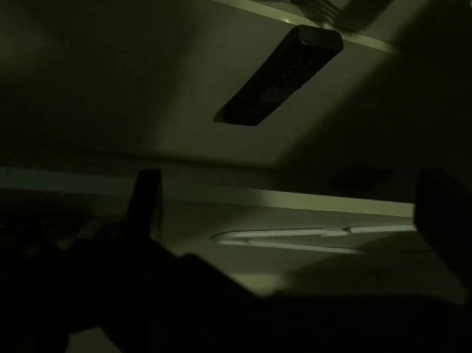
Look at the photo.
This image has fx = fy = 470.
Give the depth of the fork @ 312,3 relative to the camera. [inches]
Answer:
17.6 in.
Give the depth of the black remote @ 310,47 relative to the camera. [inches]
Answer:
18.0 in.
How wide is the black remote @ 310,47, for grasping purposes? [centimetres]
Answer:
4.8 cm.
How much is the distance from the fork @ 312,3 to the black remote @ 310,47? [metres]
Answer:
0.041 m.
